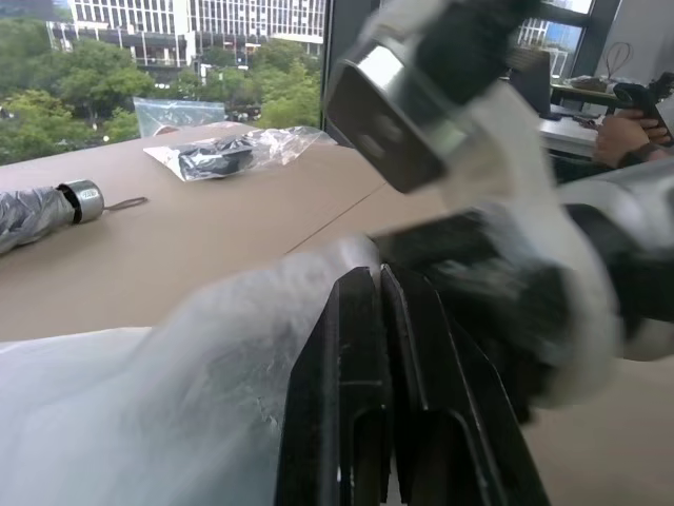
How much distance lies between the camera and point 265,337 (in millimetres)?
97

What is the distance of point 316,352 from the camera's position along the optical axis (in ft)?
0.222

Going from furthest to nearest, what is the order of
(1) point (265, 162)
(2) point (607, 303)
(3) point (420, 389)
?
(1) point (265, 162) > (2) point (607, 303) > (3) point (420, 389)

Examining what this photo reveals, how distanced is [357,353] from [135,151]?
0.603 m

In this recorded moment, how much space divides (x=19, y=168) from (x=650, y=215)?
1.907ft

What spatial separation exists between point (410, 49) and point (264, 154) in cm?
47.0

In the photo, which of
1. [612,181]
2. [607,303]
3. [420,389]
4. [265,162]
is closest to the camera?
[420,389]

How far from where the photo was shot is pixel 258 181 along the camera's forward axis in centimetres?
51.3

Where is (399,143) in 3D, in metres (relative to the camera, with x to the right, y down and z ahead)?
(0.016, -0.029, 0.114)

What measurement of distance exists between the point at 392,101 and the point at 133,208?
0.377 meters

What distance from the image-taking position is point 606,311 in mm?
106

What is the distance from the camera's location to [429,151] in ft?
0.349

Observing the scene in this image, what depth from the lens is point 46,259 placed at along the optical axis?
32.4cm

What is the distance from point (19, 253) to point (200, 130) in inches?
16.07

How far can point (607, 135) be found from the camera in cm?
85.2

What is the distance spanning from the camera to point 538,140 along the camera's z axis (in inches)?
4.57

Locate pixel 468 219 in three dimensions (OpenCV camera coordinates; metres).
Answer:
(0.036, -0.009, 0.116)

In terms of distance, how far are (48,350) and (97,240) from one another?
17.1 cm

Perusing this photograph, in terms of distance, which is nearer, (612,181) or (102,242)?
(612,181)

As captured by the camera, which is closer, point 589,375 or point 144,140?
point 589,375

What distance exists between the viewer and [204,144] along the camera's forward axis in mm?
546

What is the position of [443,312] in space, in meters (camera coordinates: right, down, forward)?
(0.018, 0.010, 0.072)

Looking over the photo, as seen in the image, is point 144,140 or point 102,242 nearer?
point 102,242
